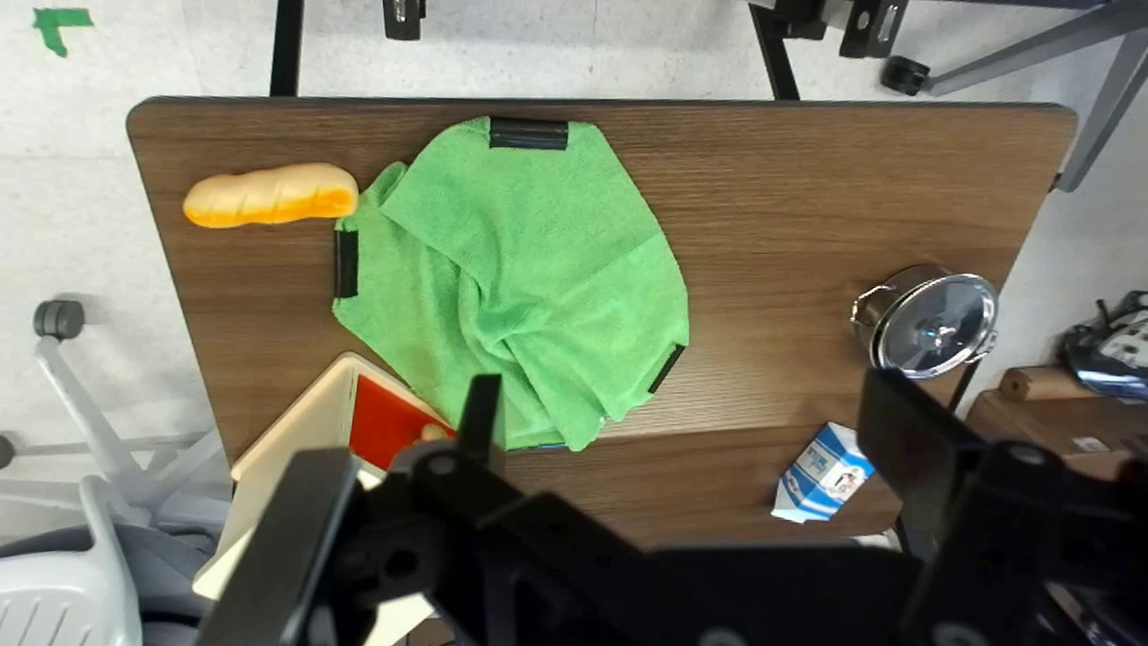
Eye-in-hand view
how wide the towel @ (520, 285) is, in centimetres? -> 22.3 cm
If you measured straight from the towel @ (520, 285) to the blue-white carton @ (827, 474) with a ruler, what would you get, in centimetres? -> 34.3 cm
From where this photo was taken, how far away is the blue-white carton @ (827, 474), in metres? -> 0.605 m
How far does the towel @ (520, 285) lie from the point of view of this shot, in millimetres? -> 475 mm
